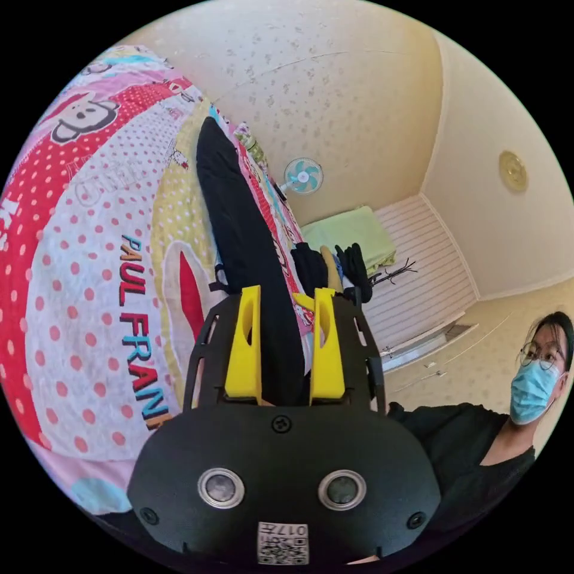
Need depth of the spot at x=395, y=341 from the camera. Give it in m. About 2.06 m.
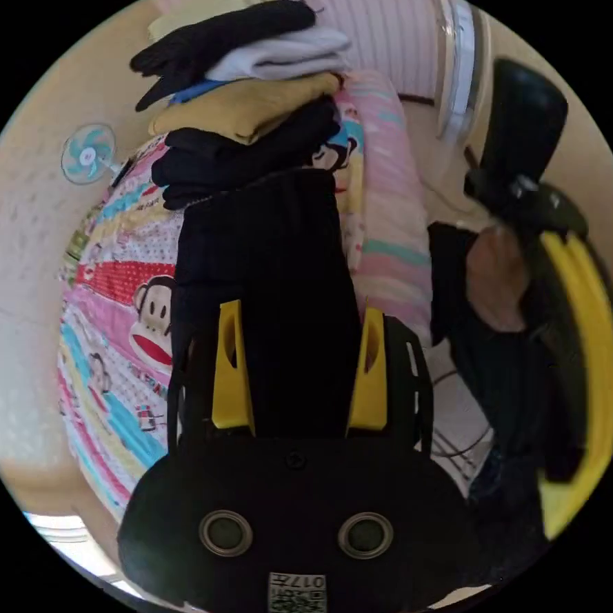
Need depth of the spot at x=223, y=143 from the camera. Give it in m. About 0.25 m.
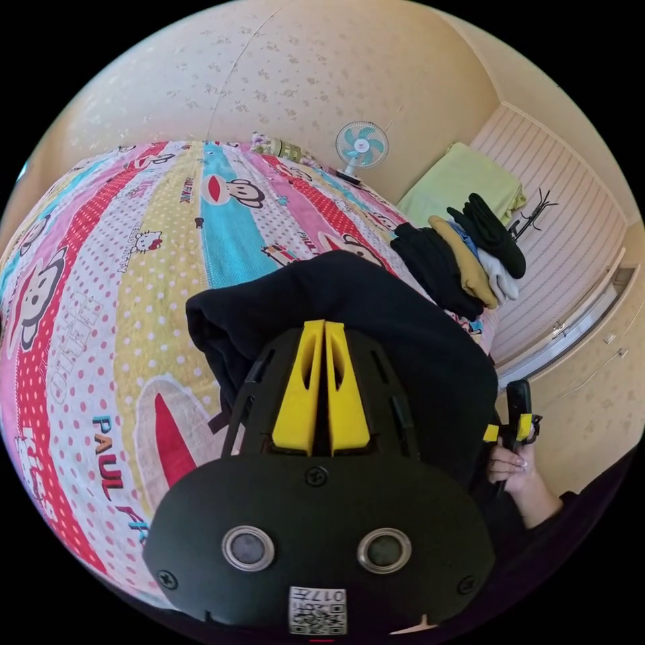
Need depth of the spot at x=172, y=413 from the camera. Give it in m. About 0.12 m.
